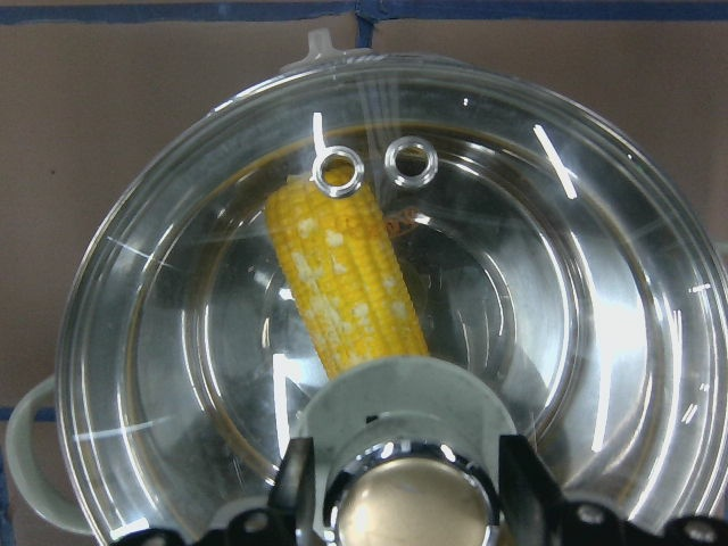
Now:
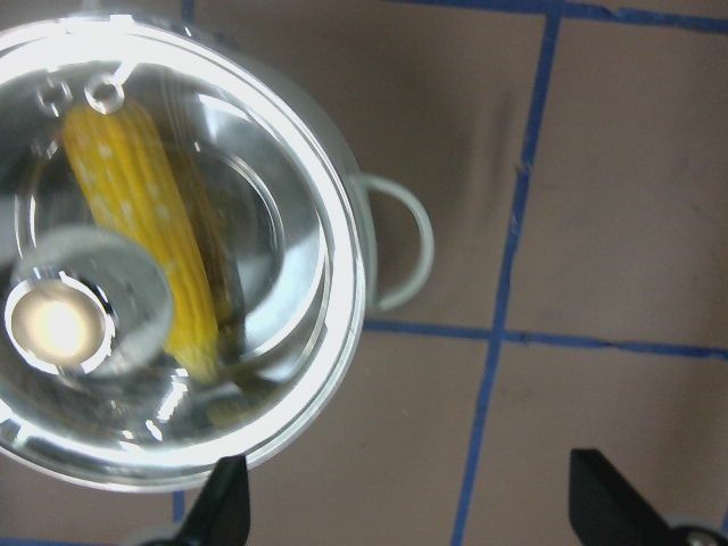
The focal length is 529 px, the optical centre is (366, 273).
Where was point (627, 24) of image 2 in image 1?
out of view
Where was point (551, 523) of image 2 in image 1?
out of view
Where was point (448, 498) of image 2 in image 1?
out of view
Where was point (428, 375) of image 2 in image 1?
hidden
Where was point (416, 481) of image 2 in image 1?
out of view
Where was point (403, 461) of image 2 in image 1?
out of view
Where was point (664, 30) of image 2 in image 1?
out of view
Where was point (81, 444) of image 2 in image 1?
out of view
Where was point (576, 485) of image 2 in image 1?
on the gripper
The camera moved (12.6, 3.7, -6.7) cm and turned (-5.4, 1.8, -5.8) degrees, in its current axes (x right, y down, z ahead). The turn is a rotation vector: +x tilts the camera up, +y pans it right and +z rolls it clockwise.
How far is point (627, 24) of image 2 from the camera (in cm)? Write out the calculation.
Match in image 1: out of view, so can't triangulate
Depth by eye ≈ 35.4 cm
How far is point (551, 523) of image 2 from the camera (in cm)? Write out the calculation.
Match in image 1: out of view, so can't triangulate
Depth by eye ≈ 46.2 cm
